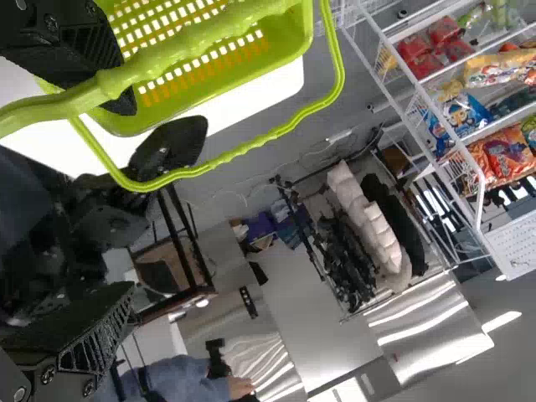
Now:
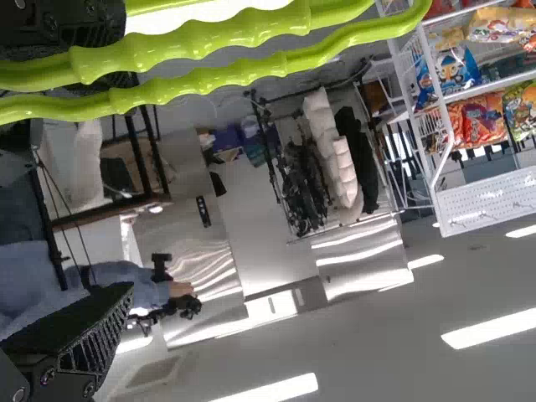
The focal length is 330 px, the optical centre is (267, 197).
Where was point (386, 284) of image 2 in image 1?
[463, 354]
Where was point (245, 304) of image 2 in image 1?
[309, 400]
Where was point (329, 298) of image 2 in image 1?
[402, 381]
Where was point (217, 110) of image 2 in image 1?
[247, 200]
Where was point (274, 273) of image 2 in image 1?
[334, 361]
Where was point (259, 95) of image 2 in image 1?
[284, 180]
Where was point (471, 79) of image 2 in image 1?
[484, 119]
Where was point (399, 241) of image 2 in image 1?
[465, 303]
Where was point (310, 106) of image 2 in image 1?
[334, 180]
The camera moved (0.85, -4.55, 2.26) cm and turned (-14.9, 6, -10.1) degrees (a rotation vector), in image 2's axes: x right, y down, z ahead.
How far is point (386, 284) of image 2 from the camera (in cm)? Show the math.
Same point in image 1: (463, 354)
Lens distortion: small
With the camera's turn undone = (463, 354) rotated by (14.9, -6, 10.1) degrees = (385, 278)
Disparity in y = 278 - 284 = -6 px, too small to triangulate
Depth by eye ≈ 375.1 cm
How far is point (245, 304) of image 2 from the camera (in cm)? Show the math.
Same point in image 1: (309, 400)
Lens distortion: small
With the camera's turn undone = (309, 400) rotated by (14.9, -6, 10.1) degrees = (246, 297)
Disparity in y = 297 - 304 = -7 px, too small to triangulate
Depth by eye ≈ 378.0 cm
